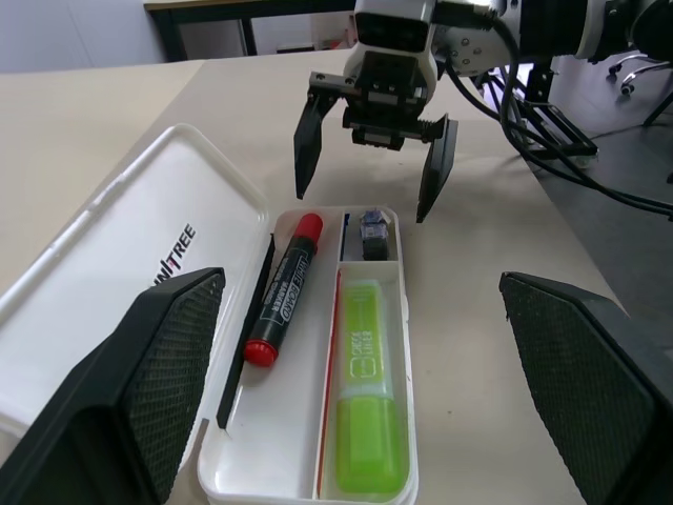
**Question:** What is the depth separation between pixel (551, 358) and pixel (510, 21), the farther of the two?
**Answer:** About 8.0 in further away.

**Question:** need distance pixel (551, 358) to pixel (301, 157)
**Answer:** Just about 8.5 in.

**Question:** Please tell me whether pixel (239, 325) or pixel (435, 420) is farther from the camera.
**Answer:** Pixel (239, 325) lies farther out.

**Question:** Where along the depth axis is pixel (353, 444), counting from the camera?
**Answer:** Estimated at 6.9 in.

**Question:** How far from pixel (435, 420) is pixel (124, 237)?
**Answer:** Approximately 6.4 in.

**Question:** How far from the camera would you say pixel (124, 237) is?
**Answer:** It's roughly 7.2 in from the lens.

